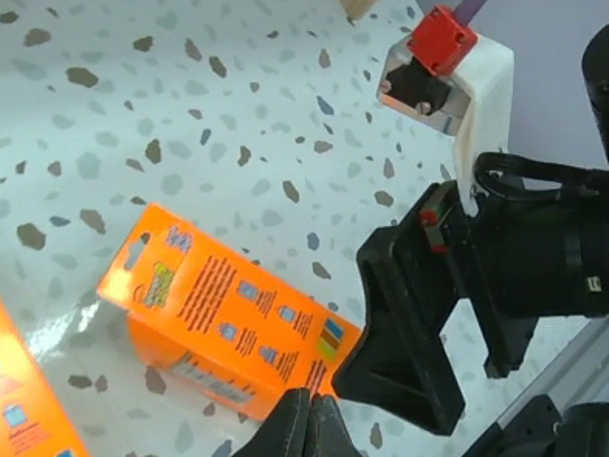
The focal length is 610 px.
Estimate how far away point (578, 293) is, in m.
0.251
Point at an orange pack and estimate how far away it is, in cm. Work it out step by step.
Pixel: (217, 322)
Edge pixels: (115, 260), (331, 395)
Size in the image = sqrt((331 - 115)^2 + (395 - 260)^2) = 255 px
Physical size ≈ 15.2 cm
Depth = focal length * physical size / size in the image = 610 * 15.2 / 255 = 36.4 cm
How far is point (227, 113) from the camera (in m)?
0.489
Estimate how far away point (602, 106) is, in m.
0.188
